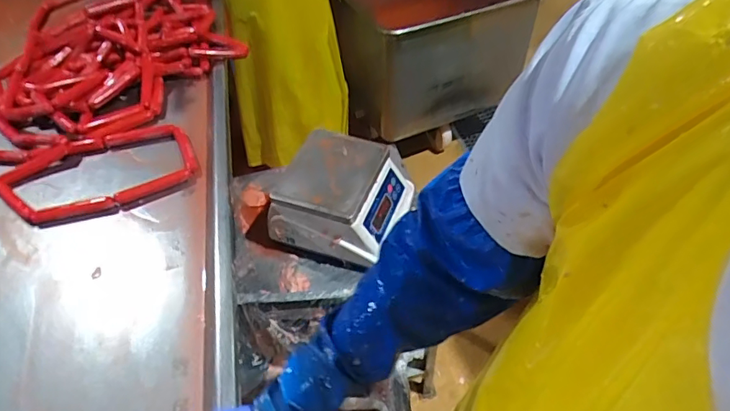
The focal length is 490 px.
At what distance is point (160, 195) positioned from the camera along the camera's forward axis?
36.94 inches

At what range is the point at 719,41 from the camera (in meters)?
0.200

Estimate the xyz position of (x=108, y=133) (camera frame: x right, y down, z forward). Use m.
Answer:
(-0.545, -0.152, 1.042)

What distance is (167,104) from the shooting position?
3.706ft

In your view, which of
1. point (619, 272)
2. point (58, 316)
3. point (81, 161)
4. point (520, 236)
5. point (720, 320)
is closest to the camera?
point (720, 320)

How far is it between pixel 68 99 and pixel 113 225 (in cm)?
35.0

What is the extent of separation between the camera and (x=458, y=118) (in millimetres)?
2027

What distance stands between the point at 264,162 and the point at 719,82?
1788 mm

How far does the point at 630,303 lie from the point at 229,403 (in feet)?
1.890

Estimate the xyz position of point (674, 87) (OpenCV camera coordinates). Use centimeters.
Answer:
(13.6, -5.2, 21.6)

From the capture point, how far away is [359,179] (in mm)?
961

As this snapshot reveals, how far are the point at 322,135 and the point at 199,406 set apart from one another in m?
0.577

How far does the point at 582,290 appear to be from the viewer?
0.276 metres

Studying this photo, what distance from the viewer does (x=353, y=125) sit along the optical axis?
6.335ft

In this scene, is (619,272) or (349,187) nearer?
(619,272)

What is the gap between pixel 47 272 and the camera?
2.765ft

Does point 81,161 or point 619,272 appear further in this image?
point 81,161

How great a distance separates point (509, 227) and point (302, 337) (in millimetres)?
648

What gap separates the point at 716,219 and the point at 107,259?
34.59 inches

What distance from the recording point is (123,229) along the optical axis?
884 millimetres

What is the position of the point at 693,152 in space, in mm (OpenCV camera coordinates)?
(142, -23, 213)

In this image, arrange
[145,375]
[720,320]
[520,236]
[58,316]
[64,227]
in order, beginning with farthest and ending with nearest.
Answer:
1. [64,227]
2. [58,316]
3. [145,375]
4. [520,236]
5. [720,320]

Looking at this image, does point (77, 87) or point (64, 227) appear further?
point (77, 87)
